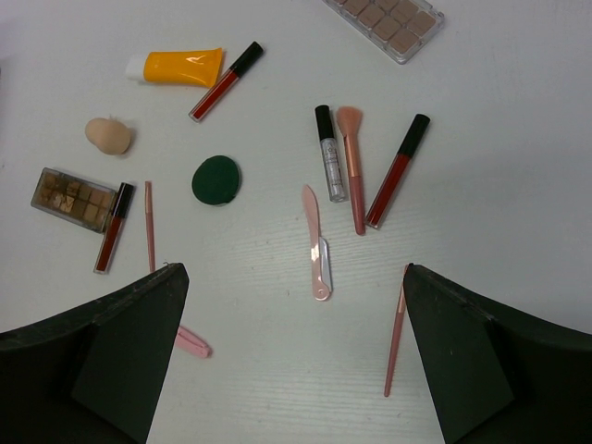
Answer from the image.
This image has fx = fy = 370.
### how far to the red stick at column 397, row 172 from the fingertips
0.19 m

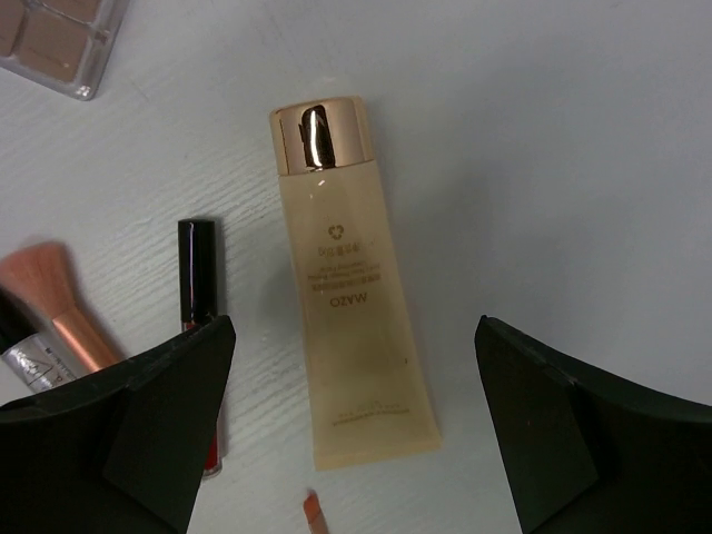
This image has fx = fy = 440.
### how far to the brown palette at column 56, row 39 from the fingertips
0.14 m

